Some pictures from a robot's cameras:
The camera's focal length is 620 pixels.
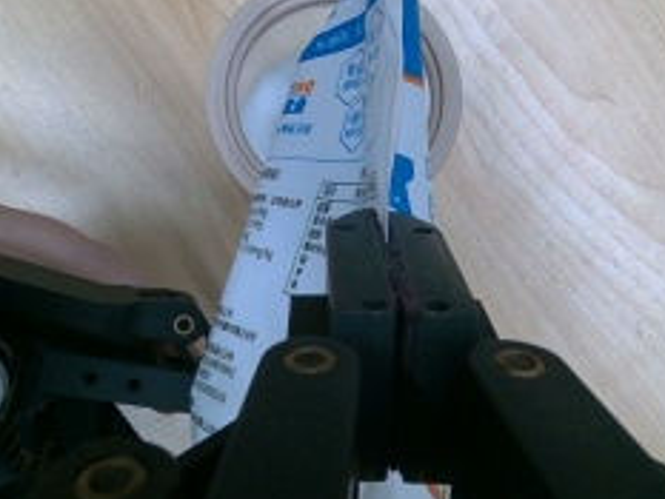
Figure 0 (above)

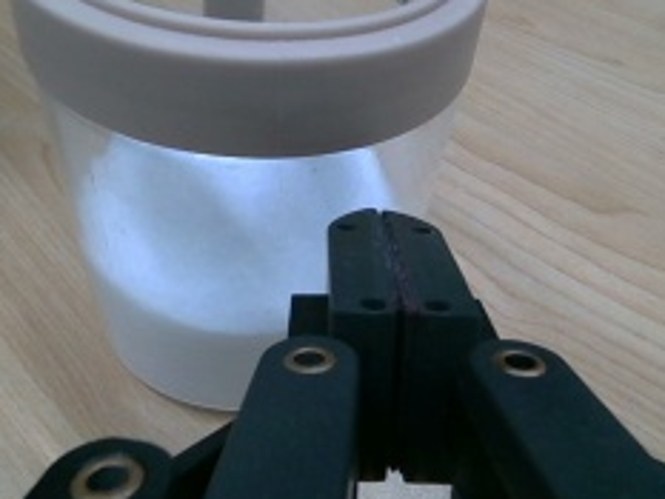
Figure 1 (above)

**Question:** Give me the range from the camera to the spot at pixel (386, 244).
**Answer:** 10.1 centimetres

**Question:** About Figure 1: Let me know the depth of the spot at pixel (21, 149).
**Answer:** 20.0 centimetres

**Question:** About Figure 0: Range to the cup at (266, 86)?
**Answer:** 19.1 centimetres

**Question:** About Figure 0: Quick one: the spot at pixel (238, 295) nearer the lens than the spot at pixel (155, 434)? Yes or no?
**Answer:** yes

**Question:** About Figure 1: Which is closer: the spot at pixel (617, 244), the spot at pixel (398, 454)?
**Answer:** the spot at pixel (398, 454)

